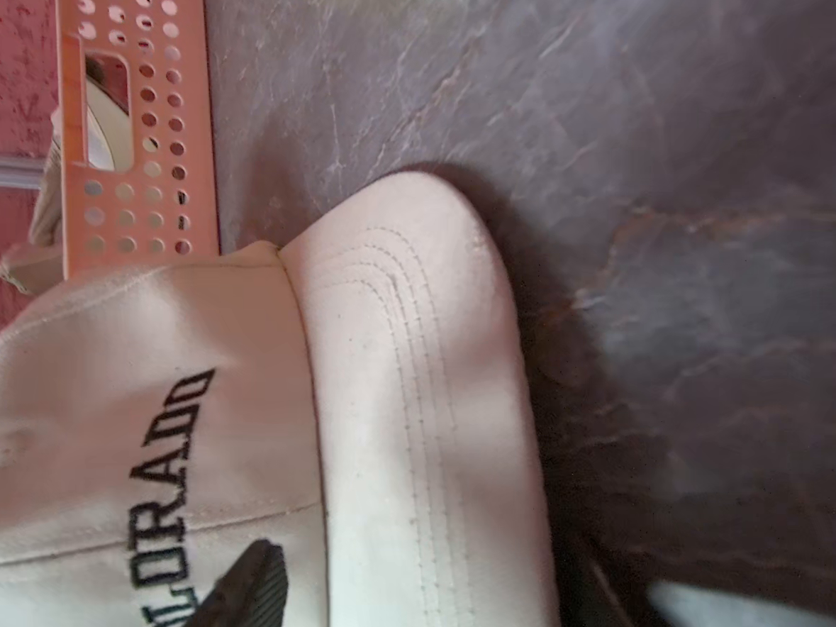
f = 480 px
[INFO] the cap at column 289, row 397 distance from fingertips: 6.6cm.
